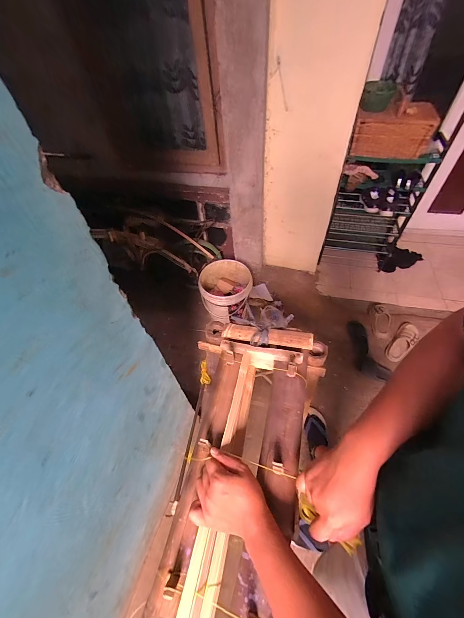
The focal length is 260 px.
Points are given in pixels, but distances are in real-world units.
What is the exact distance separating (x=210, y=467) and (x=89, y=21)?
1.731m

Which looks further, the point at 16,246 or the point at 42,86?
the point at 42,86

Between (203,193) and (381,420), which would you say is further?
(203,193)

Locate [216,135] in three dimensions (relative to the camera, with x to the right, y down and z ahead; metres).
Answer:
(-0.088, -0.951, 1.415)

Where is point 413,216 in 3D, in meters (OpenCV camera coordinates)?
(1.403, -0.718, 1.994)

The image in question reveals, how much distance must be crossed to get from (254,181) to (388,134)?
804mm

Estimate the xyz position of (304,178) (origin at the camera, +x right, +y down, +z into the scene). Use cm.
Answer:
(40.2, -73.0, 144.3)

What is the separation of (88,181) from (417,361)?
1.789 meters

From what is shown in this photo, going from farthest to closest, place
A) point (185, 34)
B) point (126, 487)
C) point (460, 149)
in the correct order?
point (460, 149) → point (185, 34) → point (126, 487)

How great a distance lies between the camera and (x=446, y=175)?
1.711 metres

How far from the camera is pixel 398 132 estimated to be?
137.9cm

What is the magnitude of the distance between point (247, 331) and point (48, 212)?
1.440ft

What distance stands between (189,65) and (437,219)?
204.8cm

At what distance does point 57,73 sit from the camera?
1.178 m

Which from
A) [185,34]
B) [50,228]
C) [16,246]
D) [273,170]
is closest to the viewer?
[16,246]

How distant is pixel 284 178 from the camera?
1443 millimetres

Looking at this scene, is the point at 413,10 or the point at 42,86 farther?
the point at 413,10

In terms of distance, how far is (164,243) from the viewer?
5.479 feet

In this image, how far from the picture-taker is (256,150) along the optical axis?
1209 mm

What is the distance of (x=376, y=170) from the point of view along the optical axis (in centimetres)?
165.9

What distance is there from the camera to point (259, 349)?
581 millimetres

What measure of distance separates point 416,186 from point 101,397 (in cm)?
208.2

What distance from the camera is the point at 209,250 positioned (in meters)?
1.703
